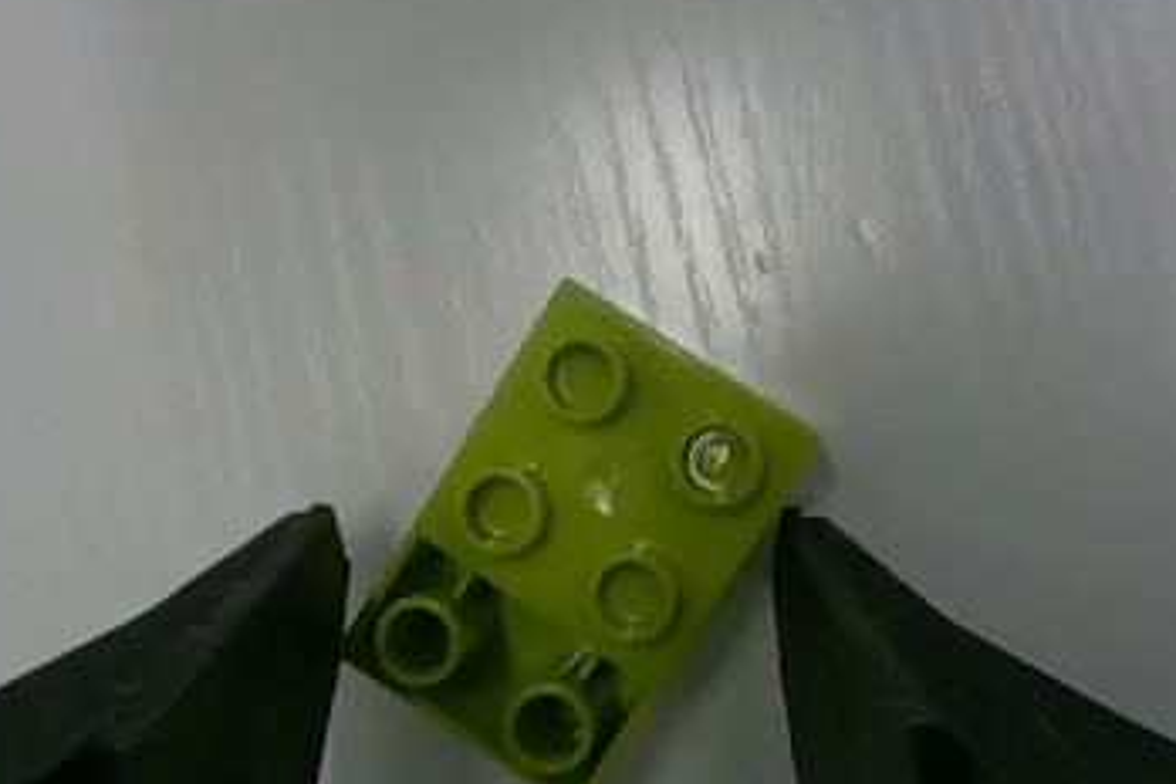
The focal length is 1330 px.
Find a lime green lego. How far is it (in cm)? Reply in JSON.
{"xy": [620, 474], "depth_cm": 14.0}
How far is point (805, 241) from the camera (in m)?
0.15
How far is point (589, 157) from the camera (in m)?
0.15
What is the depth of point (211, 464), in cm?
16.1
